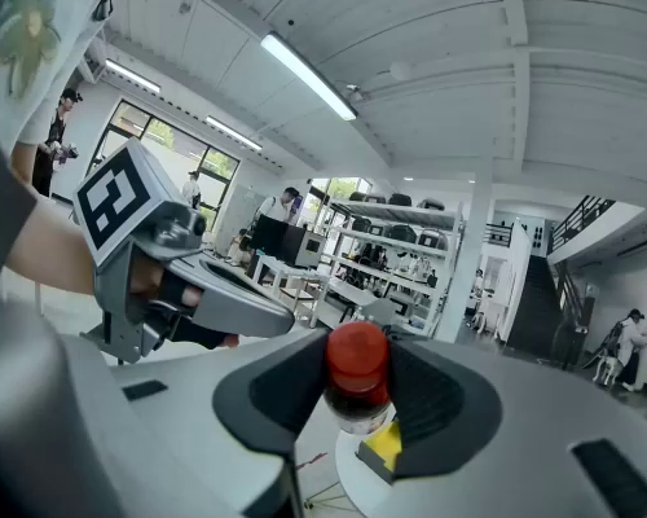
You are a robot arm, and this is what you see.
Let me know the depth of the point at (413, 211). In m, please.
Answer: 2.05
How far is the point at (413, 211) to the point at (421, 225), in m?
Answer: 0.70
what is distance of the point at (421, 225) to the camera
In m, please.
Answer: 2.62
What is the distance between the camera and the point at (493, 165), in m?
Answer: 1.76
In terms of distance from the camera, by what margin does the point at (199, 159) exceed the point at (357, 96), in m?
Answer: 3.19
